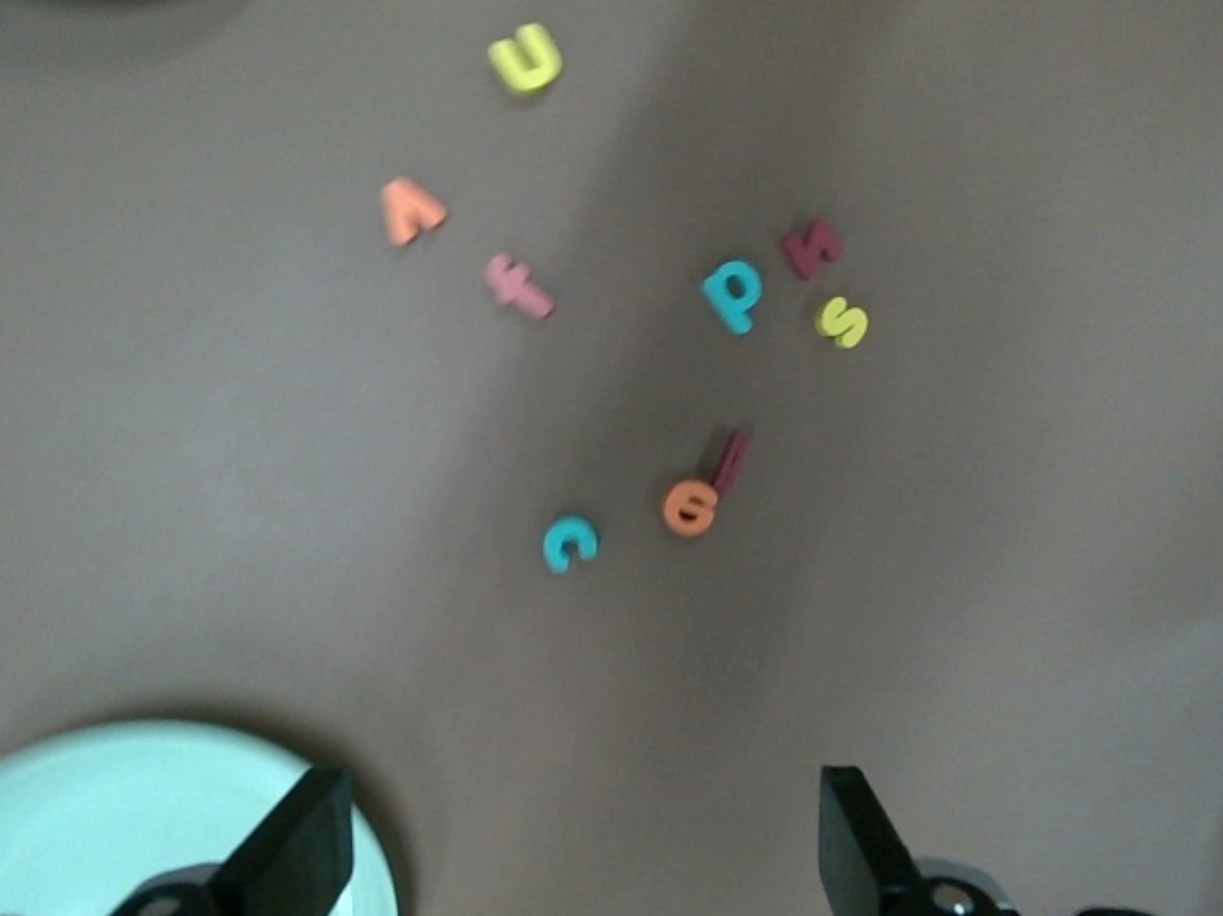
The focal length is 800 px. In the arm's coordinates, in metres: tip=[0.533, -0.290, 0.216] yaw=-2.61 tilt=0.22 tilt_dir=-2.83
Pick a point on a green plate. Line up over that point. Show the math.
Green plate: pixel (105, 808)
Where the gripper would land: (517, 558)
Offset right in the image ≈ -0.178 m
Offset up in the image ≈ -0.094 m
Image right, in the arm's axes = (cos(yaw), sin(yaw)) = (cos(-2.61), sin(-2.61)) = (-0.862, -0.507)
Image up, in the arm's axes = (-sin(yaw), cos(yaw)) = (0.507, -0.862)
Move = offset right × image right + offset up × image up = -0.178 × (-0.862, -0.507) + (-0.094) × (0.507, -0.862) = (0.106, 0.171) m
New position = tip + move = (0.533, -0.290) + (0.106, 0.171) = (0.639, -0.119) m
Distance to move = √(0.106² + 0.171²) = 0.201 m
Lined up before moving (within 0.02 m)? 0.201 ≥ 0.02, so no
